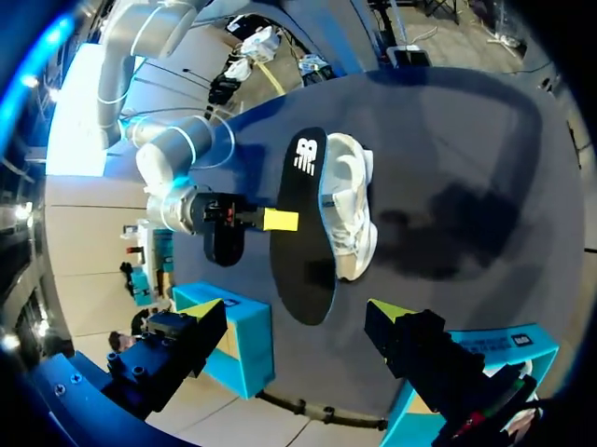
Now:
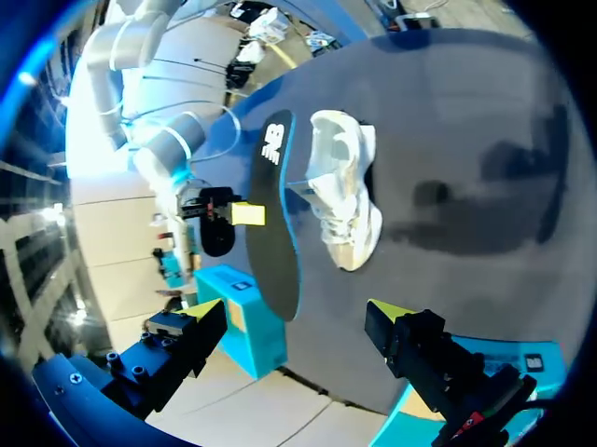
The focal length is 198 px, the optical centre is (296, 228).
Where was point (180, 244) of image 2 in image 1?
[149, 260]
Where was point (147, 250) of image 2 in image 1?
[116, 264]
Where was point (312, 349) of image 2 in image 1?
[305, 364]
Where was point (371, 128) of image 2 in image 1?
[370, 152]
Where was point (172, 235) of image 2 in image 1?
[141, 250]
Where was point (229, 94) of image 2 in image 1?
[210, 109]
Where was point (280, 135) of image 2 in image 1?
[313, 149]
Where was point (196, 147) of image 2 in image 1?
[202, 153]
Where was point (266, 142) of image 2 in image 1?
[298, 155]
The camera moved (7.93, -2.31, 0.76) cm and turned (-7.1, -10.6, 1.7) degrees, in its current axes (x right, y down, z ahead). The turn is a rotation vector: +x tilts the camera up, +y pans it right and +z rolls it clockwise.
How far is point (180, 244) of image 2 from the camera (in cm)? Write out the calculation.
Match in image 1: (149, 260)
Lens distortion: too large to triangulate
Depth by eye ≈ 160.8 cm
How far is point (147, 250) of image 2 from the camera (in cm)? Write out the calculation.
Match in image 1: (116, 264)
Lens distortion: too large to triangulate
Depth by eye ≈ 183.6 cm
